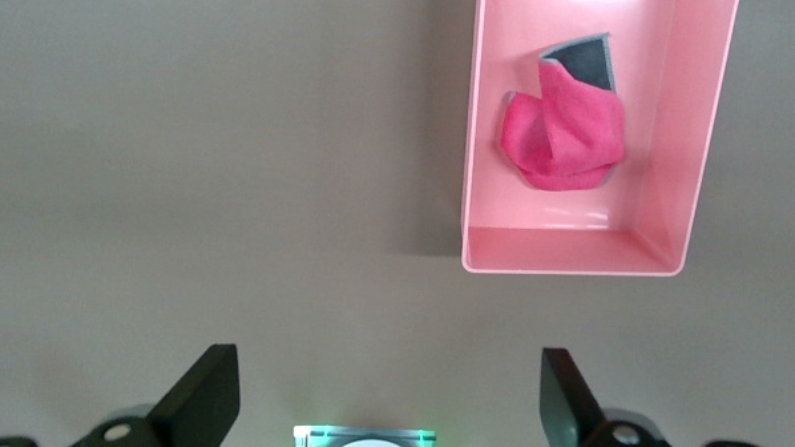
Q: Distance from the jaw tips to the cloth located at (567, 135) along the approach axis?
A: 39.2 cm
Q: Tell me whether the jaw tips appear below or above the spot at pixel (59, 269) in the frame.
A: below
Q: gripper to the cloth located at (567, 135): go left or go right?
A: right
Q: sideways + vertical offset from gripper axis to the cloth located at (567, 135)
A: 16.2 cm right and 5.4 cm up
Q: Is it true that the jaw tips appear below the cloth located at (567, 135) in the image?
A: yes
